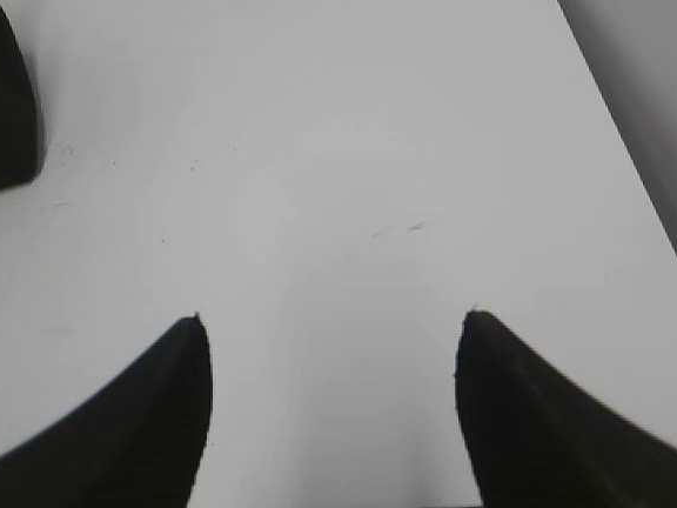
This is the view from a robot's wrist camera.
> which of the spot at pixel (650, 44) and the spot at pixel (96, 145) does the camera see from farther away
the spot at pixel (650, 44)
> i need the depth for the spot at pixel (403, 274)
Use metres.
0.387 m
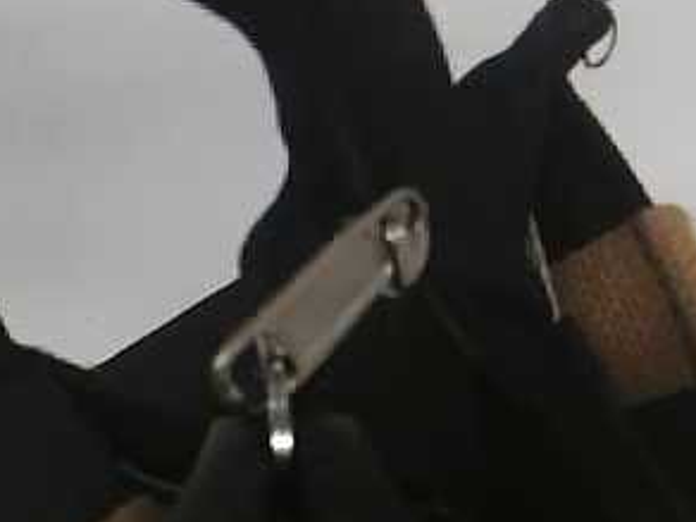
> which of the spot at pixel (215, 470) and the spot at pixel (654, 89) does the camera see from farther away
the spot at pixel (654, 89)
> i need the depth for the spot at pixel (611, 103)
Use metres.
0.406 m
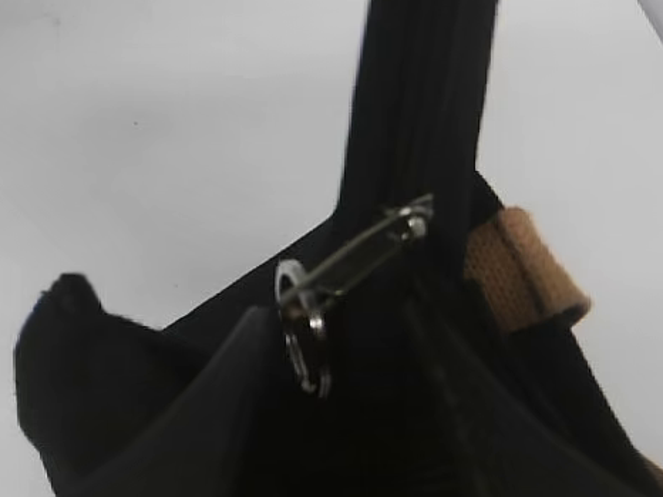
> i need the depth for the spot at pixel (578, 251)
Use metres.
0.375 m
